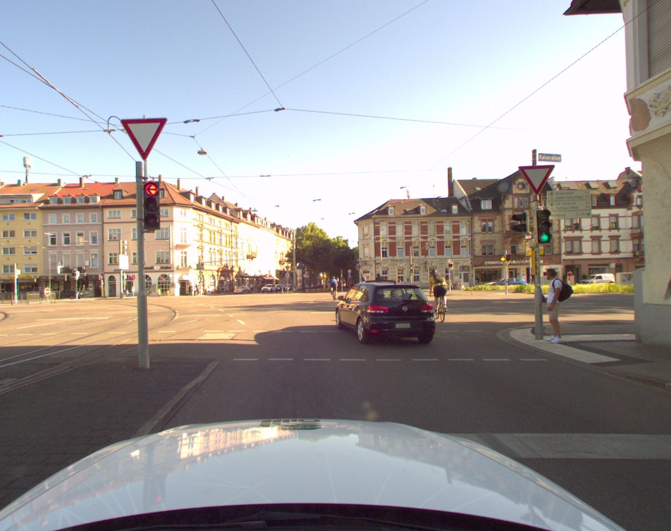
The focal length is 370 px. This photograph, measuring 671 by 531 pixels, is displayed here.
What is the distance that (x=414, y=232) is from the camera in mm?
60119

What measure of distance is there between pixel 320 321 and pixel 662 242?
8848 millimetres

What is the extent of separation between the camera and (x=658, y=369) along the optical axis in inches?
255

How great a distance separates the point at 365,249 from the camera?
60.4m

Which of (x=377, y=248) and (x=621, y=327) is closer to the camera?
(x=621, y=327)

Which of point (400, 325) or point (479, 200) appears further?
point (479, 200)

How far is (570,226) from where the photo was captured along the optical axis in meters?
63.6

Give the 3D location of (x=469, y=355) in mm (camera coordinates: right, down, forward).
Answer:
(2603, 1783, 7735)

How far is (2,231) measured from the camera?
5189cm

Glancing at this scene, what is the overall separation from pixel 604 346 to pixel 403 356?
4.21 metres

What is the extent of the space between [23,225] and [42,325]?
56.7 metres

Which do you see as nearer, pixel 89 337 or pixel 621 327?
pixel 89 337

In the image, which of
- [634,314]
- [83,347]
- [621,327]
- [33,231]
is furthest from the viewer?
[33,231]

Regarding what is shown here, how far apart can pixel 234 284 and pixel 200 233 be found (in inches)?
602

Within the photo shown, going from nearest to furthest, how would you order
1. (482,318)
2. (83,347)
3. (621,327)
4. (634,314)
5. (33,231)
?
(83,347) → (634,314) → (621,327) → (482,318) → (33,231)

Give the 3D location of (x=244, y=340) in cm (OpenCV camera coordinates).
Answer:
(-226, 183, 872)

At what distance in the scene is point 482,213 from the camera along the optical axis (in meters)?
61.3

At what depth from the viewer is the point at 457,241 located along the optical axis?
60.7m

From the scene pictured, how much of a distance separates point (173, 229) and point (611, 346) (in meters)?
56.8

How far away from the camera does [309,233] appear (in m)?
69.2

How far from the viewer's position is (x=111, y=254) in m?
54.1

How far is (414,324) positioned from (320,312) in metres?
8.92

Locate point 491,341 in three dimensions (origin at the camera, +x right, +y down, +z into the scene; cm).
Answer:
(366, 183, 938)
